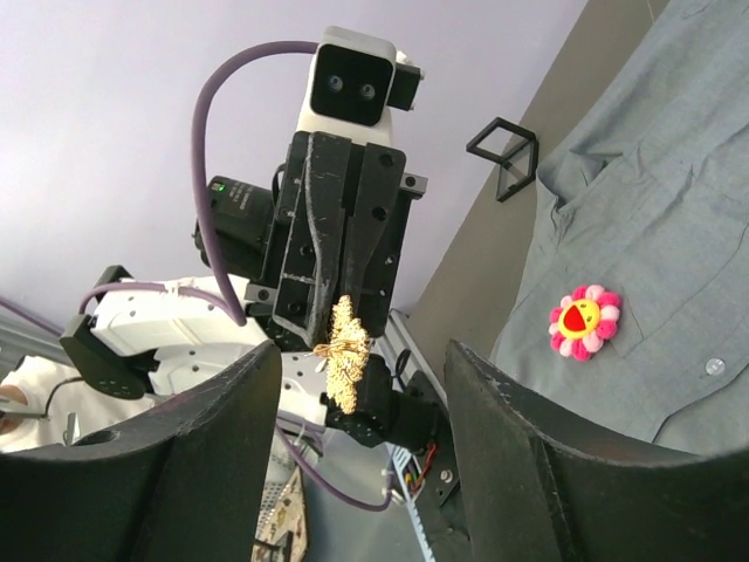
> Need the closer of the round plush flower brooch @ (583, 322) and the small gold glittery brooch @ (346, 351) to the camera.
The small gold glittery brooch
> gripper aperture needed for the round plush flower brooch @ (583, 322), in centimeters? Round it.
7 cm
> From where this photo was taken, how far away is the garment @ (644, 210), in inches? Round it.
16 in
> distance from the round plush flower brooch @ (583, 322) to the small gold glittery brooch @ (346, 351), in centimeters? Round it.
32 cm
